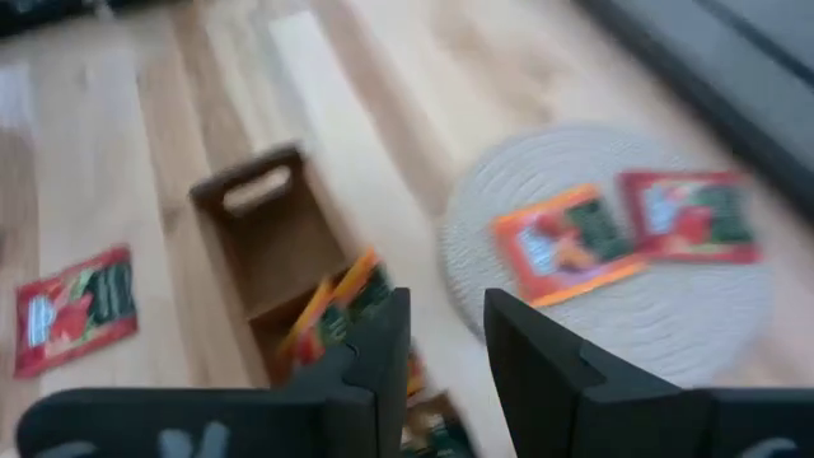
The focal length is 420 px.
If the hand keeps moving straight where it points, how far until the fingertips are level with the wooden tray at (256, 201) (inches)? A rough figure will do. 6 in along the approach axis.
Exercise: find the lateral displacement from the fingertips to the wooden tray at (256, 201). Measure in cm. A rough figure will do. 11 cm to the left or so.
